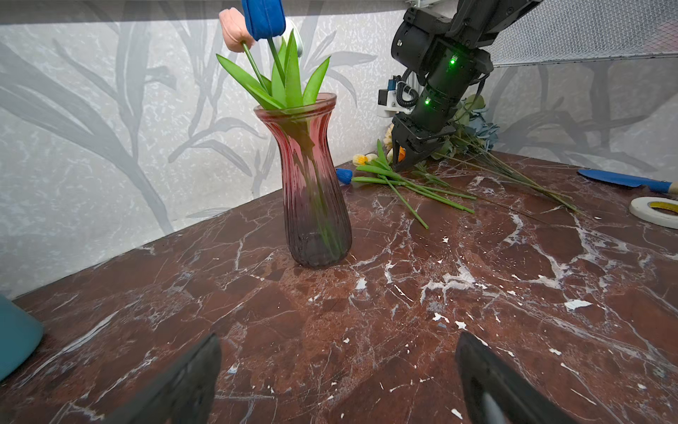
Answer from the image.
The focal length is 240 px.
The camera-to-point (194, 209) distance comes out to 55 cm.
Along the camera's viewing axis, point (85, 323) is 33 cm out.
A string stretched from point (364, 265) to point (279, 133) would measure 21 cm.
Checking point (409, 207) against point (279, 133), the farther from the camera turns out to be point (409, 207).
